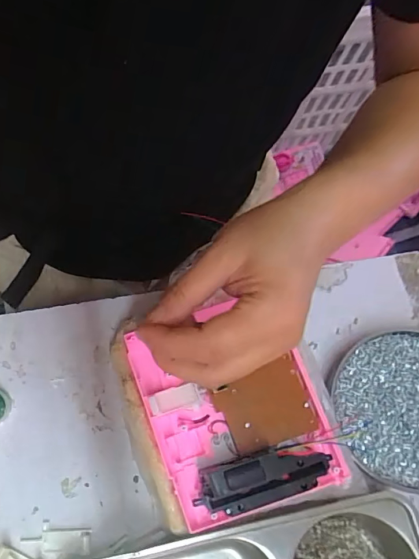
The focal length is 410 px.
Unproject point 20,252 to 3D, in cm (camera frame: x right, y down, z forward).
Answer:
(-21.4, -2.8, 43.9)

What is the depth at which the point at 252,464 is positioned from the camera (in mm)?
288

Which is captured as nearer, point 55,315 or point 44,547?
point 44,547

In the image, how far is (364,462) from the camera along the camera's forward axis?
1.138 ft

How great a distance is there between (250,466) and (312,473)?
0.171 feet

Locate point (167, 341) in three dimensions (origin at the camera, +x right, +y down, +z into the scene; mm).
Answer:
(-25, 36, 224)

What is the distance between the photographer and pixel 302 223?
260 millimetres

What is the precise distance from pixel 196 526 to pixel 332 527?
0.371ft

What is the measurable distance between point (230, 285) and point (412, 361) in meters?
0.220

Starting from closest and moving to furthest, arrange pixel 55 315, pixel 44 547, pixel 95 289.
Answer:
pixel 44 547 < pixel 55 315 < pixel 95 289

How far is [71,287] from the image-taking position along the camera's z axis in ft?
1.482

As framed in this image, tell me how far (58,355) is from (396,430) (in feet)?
0.972

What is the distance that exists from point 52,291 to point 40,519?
0.249 m

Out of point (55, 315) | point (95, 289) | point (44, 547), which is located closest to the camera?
point (44, 547)

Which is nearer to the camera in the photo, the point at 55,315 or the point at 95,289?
the point at 55,315

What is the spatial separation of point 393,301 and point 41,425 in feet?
1.163

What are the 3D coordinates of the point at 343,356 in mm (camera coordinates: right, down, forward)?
(110, 75, 388)

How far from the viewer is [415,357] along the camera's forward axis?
389mm

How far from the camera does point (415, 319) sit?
1.430 ft

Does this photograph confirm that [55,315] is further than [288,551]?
Yes

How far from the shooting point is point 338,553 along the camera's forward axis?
0.317m

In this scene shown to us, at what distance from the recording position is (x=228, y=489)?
27.5 cm

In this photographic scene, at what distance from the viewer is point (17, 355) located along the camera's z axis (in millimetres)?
342
